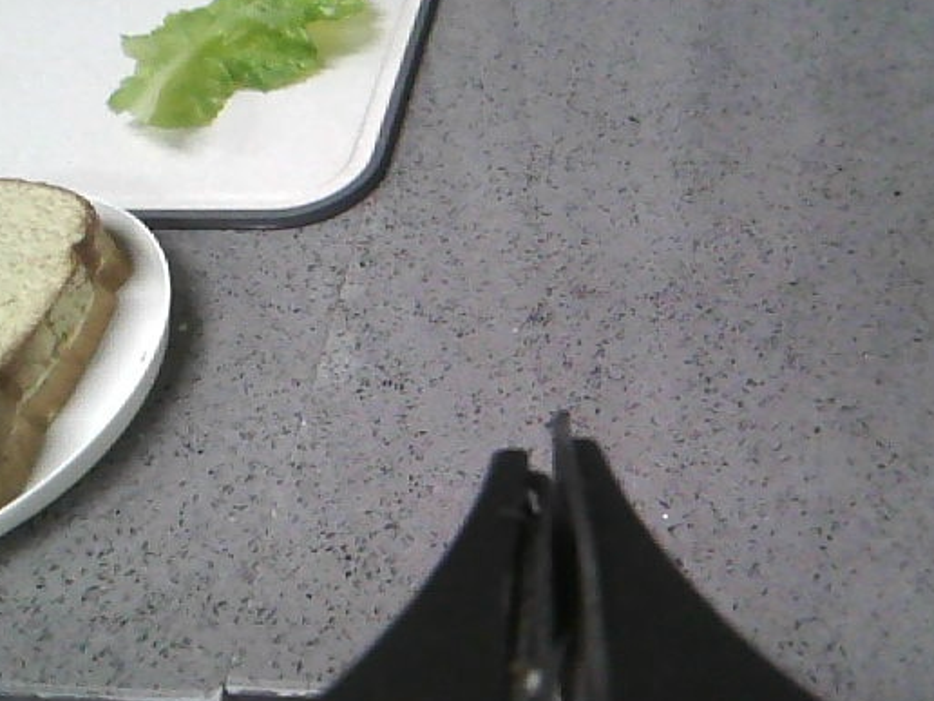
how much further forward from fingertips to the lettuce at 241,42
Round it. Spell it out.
thirty-nine centimetres
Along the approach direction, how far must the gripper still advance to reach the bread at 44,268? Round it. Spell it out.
twenty-two centimetres
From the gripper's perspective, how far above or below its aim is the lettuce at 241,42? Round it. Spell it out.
up: two centimetres
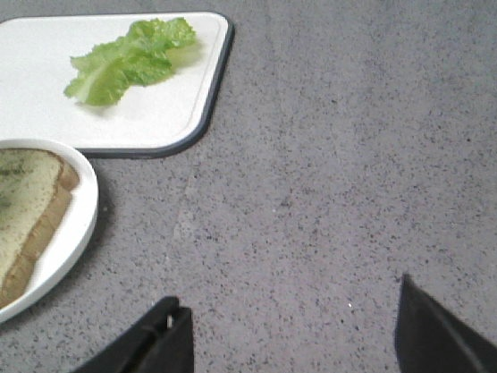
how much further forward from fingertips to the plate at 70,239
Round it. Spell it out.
twenty centimetres
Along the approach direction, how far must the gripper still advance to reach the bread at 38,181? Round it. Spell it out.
twenty-three centimetres
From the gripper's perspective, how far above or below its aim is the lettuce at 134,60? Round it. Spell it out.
up: five centimetres
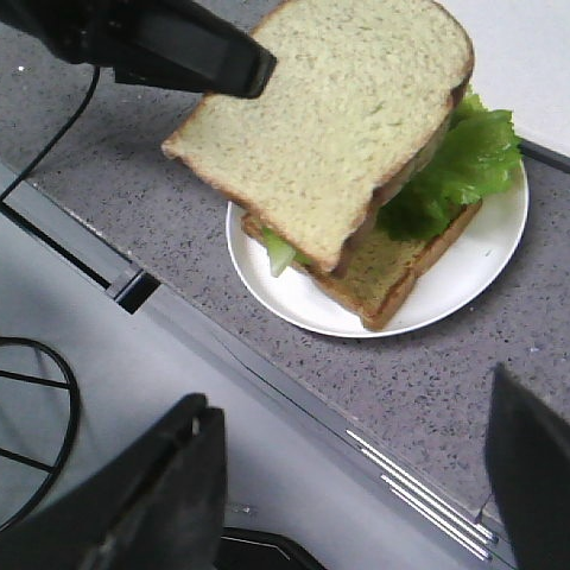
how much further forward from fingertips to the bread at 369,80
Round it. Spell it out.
nineteen centimetres
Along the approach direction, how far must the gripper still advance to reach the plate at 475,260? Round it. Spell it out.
twenty-two centimetres
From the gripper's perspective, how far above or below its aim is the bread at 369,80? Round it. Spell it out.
up: six centimetres
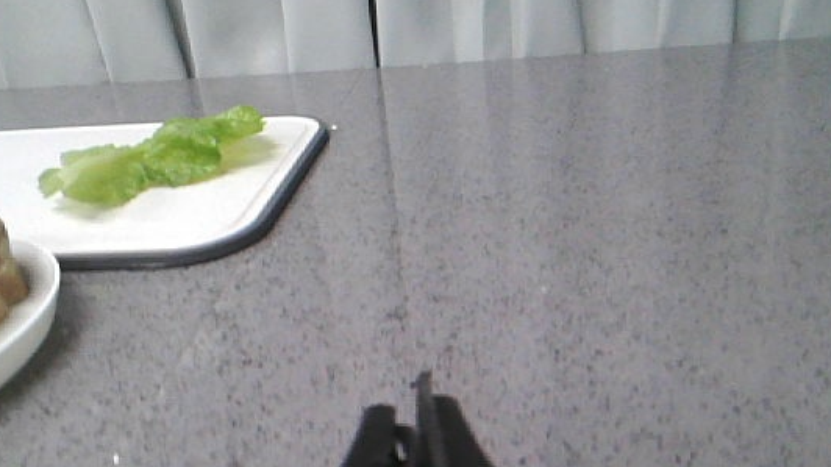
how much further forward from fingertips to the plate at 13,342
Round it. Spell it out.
sixteen centimetres
